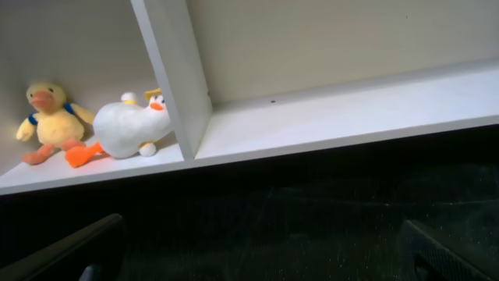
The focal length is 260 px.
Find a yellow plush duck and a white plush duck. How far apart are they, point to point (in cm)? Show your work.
Yellow plush duck: at (47, 117), depth ≈ 41.2 cm
White plush duck: at (128, 128), depth ≈ 32.9 cm
Offset across the image ≈ 17.3 cm
Depth offset = 41.2 - 32.9 = 8.3 cm
Distance = √(offset across the image² + depth offset²) = √(17.3² + 8.3²) = 19.2 cm
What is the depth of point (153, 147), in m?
0.351
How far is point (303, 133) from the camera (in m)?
0.327
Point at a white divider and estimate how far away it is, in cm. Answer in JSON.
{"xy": [175, 78], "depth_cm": 29.7}
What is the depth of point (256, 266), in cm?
27.7
